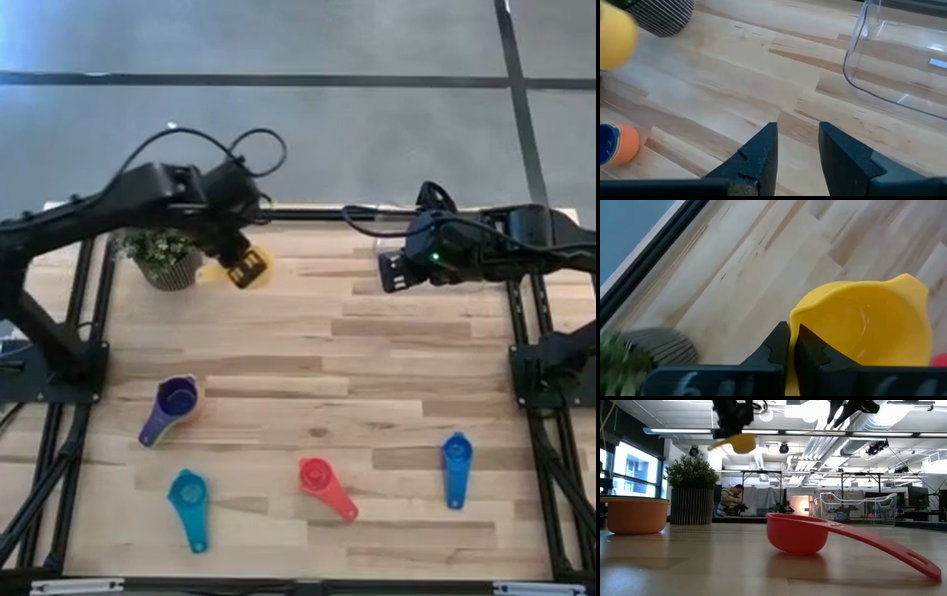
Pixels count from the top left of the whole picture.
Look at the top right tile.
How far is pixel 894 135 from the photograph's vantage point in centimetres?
34.9

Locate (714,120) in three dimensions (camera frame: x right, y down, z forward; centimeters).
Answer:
(-11.4, 4.3, 44.3)

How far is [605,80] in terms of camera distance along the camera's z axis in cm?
54.8

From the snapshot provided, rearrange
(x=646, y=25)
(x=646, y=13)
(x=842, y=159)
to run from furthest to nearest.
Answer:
(x=646, y=25), (x=646, y=13), (x=842, y=159)

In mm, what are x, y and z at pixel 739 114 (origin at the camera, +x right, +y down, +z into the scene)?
(-63, 31, 430)

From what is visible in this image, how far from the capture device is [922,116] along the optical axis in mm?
342

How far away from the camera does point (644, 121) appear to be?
0.490 m

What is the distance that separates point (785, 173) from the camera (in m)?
0.385

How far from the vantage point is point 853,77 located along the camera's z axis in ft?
1.259

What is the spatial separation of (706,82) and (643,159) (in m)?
0.205

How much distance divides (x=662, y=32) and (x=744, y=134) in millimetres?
295

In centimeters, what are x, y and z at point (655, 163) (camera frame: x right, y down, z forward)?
(-23.6, 13.0, 46.2)

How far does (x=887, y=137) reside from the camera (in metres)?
0.351

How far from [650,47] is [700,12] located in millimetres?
144

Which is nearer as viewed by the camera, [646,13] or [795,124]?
[795,124]

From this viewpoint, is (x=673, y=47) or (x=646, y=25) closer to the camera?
(x=646, y=25)

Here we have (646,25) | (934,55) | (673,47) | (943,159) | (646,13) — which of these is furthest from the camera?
(673,47)

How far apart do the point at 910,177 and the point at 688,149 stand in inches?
17.48

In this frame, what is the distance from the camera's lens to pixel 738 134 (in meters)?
0.423

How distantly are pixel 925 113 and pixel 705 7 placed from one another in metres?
0.476

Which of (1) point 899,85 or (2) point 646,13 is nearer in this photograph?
(1) point 899,85

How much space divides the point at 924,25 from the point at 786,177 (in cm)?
34.0

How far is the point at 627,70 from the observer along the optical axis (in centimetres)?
53.5
